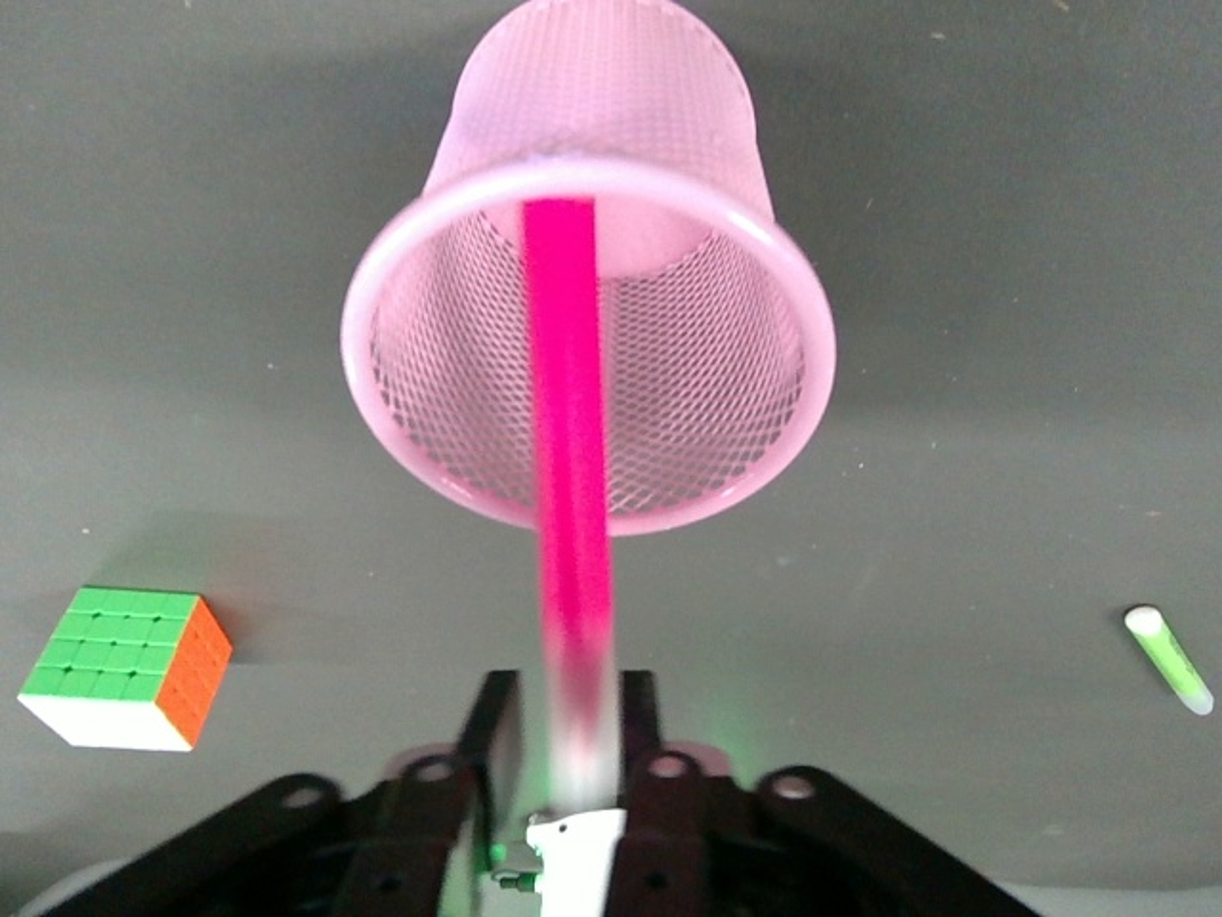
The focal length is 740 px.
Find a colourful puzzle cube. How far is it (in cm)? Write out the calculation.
Location: (128, 669)
Edge pixels: (119, 747), (130, 590)
Span in the image = sqrt((130 - 119)**2 + (747 - 590)**2) = 157 px
True span ~ 7.9 cm
Distance = focal length * true span / span in the image = 740 * 7.9 / 157 = 37.2 cm
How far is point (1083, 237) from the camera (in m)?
0.217
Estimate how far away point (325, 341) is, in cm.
25.1
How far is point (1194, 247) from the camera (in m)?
0.219
